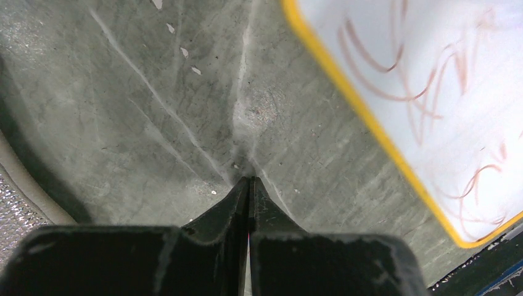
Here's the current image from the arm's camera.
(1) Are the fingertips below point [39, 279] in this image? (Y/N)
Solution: N
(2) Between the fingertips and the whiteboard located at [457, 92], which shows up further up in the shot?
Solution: the whiteboard located at [457, 92]
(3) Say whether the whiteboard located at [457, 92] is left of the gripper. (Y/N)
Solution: N
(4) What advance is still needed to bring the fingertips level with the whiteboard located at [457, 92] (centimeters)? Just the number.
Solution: 4.3
